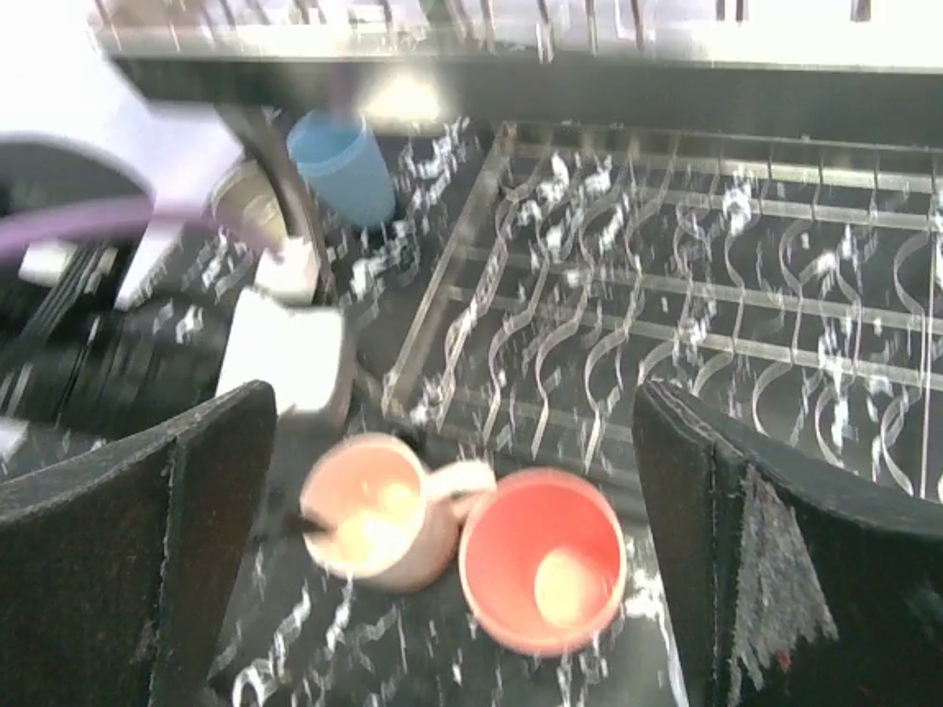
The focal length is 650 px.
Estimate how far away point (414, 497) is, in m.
0.497
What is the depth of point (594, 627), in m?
0.314
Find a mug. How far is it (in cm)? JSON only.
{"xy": [396, 514], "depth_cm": 49.8}
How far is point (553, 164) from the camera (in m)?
0.636
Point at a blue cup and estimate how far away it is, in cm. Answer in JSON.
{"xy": [351, 169], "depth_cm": 57.7}
